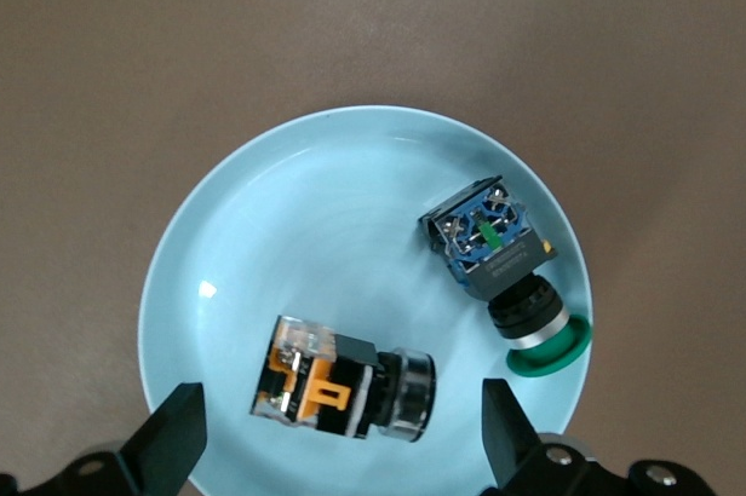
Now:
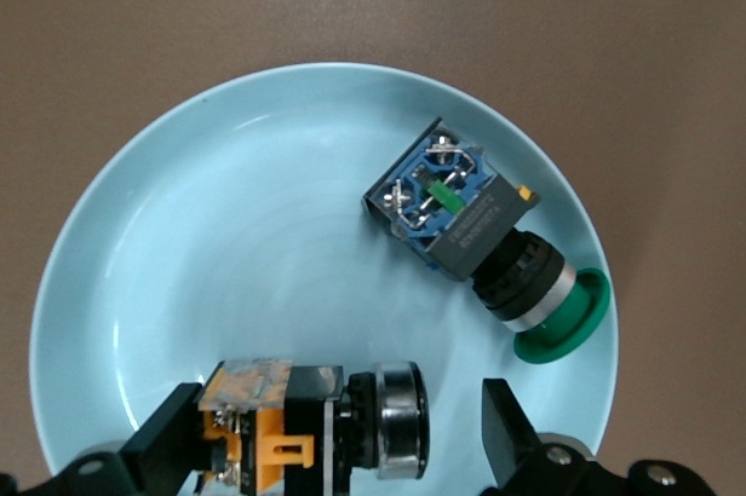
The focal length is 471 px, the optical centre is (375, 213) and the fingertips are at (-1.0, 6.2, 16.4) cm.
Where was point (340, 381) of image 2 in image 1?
[374, 354]
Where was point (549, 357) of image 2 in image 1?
[533, 373]
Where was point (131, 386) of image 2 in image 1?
[206, 318]
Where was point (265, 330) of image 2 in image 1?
[317, 301]
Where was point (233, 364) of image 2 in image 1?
[288, 320]
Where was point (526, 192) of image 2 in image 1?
[547, 247]
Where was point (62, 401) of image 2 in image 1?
[159, 320]
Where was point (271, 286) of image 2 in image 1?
[331, 268]
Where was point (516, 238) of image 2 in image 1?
[531, 279]
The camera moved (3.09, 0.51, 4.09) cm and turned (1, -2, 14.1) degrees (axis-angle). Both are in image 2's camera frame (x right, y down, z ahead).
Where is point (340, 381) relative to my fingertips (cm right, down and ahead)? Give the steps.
Match in image 1: (374, 354)
Lens distortion: small
Without the rotation = (374, 354) rotated by (-1, 2, -14.1) degrees = (426, 357)
Parallax in x = 426 - 340 = 86 px
Pixels from centre = 426 - 375 = 51 px
Depth = (focal length * move right - pixels from centre * move ahead) / parallax = (471 * 3.09 - 51 * 4.09) / 86 = (1455.39 - 208.59) / 86 = 1246.8 / 86 = 14.5 cm
Right of the camera = (x - centre x) * depth / focal length = (340 - 375) * 14.5 / 471 = -1.1 cm
Down from the camera = (y - centre y) * depth / focal length = (381 - 213) * 14.5 / 471 = 5.2 cm
From the fingertips = (right, down, depth) - fingertips = (-1.1, 5.2, 14.5) - (-1.0, 6.2, 16.4) = (-0.1, -1.0, -1.9) cm
Between the fingers? maybe
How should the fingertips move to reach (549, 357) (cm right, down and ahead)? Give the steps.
Match in image 1: (533, 373)
Lens distortion: small
Without the rotation = (533, 373) rotated by (-1, 2, -14.1) degrees = (588, 338)
Parallax in x = 588 - 549 = 39 px
Pixels from centre = 588 - 375 = 213 px
Depth = (focal length * move right - pixels from centre * move ahead) / parallax = (471 * 3.09 - 213 * 4.09) / 39 = (1455.39 - 871.17) / 39 = 584.22 / 39 = 15.0 cm
Right of the camera = (x - centre x) * depth / focal length = (549 - 375) * 15.0 / 471 = 5.5 cm
Down from the camera = (y - centre y) * depth / focal length = (357 - 213) * 15.0 / 471 = 4.6 cm
From the fingertips = (right, down, depth) - fingertips = (5.5, 4.6, 15.0) - (-1.0, 6.2, 16.4) = (6.5, -1.6, -1.4) cm
Between the fingers? no
